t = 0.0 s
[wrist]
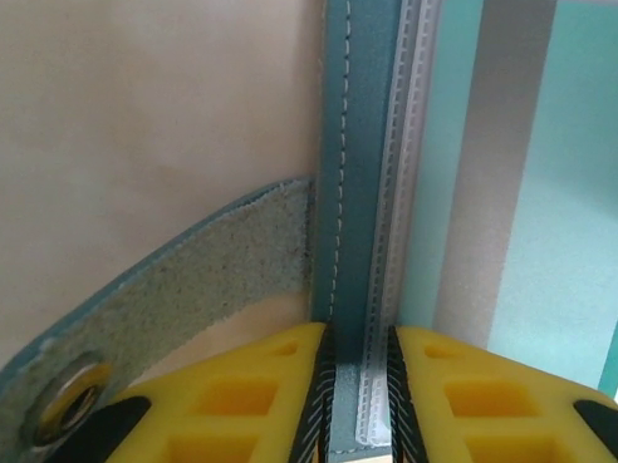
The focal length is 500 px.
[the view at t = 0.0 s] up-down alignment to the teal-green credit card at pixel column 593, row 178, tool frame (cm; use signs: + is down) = -3
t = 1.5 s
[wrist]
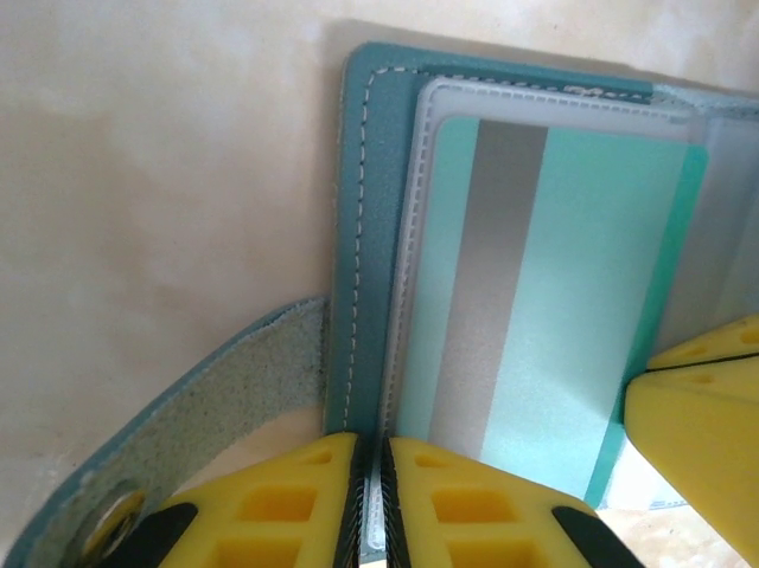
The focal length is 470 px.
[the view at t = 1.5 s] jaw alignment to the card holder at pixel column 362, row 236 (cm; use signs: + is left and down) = 0, -5
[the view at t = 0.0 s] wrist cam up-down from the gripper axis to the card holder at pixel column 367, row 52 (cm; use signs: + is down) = -5
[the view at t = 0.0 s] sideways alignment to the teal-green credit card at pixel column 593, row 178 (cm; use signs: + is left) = -4
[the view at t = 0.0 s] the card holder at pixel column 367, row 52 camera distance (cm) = 8
